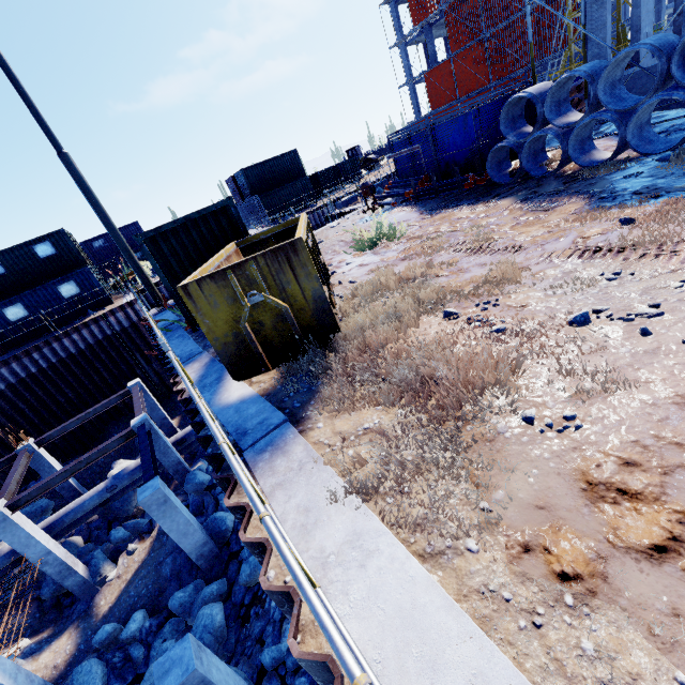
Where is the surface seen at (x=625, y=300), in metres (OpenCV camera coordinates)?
(3.13, -0.47, 3.79)

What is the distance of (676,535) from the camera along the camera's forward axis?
1.83 m

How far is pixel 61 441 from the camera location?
20.0 metres

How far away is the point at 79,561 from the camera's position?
13.5m

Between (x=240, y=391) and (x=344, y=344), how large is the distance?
1.71 m

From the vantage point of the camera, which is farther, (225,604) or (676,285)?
(225,604)

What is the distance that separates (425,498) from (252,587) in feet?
29.3

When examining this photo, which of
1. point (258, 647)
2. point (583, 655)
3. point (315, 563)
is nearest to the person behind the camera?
point (583, 655)

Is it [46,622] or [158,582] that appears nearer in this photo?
[158,582]

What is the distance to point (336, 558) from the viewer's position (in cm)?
239

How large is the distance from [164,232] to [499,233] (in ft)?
25.0

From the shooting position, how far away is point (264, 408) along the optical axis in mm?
4430

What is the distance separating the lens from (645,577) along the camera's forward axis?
68.6 inches

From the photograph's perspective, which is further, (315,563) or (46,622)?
(46,622)

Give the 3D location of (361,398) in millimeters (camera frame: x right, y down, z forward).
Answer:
(214, 642, 3914)

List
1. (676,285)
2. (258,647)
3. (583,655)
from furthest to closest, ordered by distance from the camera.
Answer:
1. (258,647)
2. (676,285)
3. (583,655)

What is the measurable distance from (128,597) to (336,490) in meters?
13.7

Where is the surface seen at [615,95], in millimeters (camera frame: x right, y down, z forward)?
(6593, -5948, 8258)

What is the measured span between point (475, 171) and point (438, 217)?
4.07m

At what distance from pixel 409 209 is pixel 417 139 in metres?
4.05

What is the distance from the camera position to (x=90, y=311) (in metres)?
21.0

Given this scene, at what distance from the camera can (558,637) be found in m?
1.68

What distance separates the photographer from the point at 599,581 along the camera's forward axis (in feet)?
5.89
